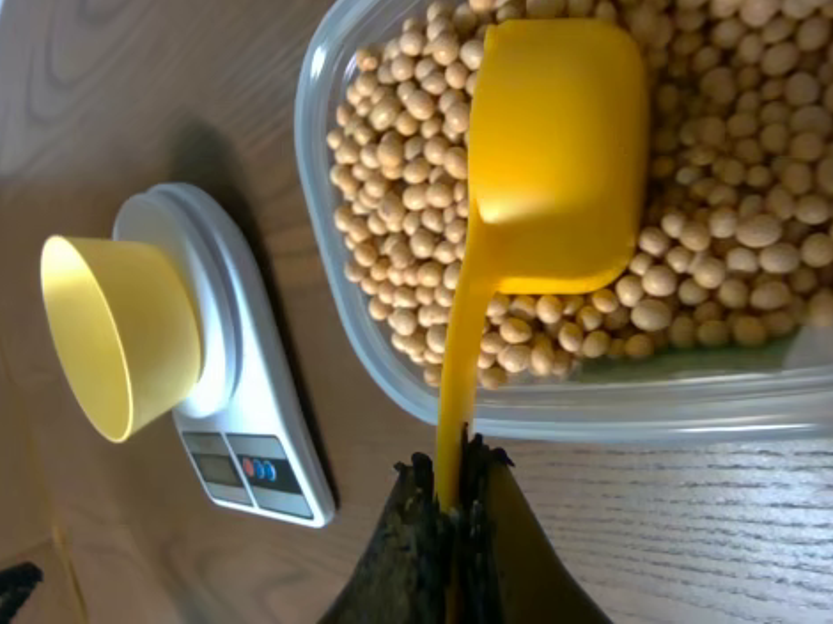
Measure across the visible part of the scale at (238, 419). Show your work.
True size: about 21.7 cm
Edge pixels: (164, 185), (273, 518)
Apparent size = sqrt((273 - 164)^2 + (518 - 185)^2) = 350 px
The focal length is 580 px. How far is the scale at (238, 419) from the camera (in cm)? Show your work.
Distance = focal length * true size / apparent size = 580 * 21.7 / 350 = 36.0 cm
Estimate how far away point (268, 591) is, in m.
0.436
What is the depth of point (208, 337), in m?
0.317
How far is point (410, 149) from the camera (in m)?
0.150
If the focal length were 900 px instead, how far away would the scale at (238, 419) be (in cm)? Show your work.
Distance = focal length * true size / apparent size = 900 * 21.7 / 350 = 55.8 cm
